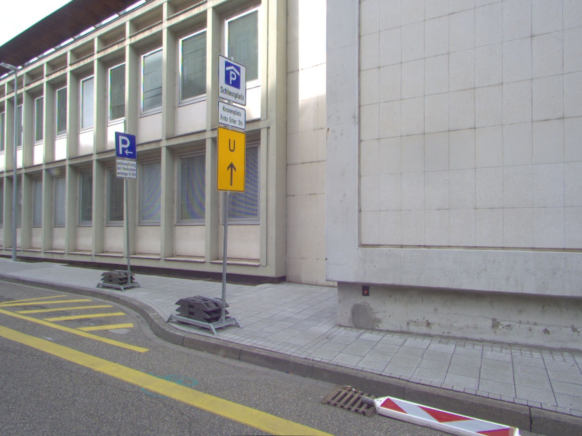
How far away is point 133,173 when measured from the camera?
29.0 ft

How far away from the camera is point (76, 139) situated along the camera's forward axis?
47.4ft

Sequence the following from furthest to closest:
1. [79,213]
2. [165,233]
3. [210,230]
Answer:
[79,213], [165,233], [210,230]

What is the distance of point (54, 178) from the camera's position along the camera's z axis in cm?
1544

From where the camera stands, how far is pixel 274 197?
918 cm

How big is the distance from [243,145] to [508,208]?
3.69 meters

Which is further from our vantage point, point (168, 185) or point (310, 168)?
point (168, 185)

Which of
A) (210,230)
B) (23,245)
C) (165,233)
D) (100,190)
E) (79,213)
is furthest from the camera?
(23,245)

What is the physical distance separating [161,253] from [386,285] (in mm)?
8398

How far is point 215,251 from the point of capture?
34.0 feet

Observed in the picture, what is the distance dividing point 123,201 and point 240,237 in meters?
6.84

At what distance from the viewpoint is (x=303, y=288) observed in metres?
8.75

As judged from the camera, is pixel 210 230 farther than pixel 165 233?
No

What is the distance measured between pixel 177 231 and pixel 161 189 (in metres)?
1.63

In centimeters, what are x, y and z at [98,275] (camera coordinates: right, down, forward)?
(-605, 172, 1091)

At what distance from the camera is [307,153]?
9301mm

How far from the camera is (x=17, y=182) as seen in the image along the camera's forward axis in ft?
52.7

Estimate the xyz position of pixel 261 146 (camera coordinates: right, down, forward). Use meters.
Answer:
(-0.78, -1.81, 9.39)

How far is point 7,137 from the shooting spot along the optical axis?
17.3 meters

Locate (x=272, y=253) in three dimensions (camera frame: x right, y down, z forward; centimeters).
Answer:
(-48, 88, 915)

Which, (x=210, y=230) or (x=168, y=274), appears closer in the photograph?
(x=210, y=230)

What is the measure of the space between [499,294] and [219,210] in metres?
7.66

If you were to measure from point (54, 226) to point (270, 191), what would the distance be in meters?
11.8
